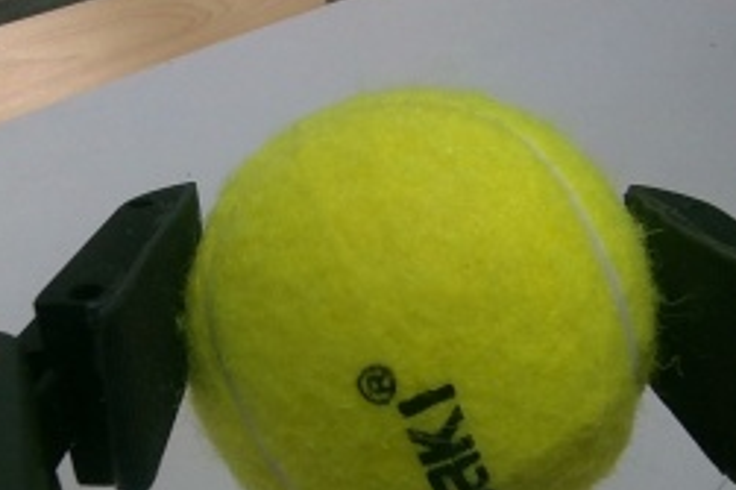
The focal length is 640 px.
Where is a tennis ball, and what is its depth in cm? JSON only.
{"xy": [417, 321], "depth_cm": 7.6}
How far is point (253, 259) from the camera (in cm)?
8.3
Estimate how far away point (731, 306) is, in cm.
8.4
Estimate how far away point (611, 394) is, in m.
0.083
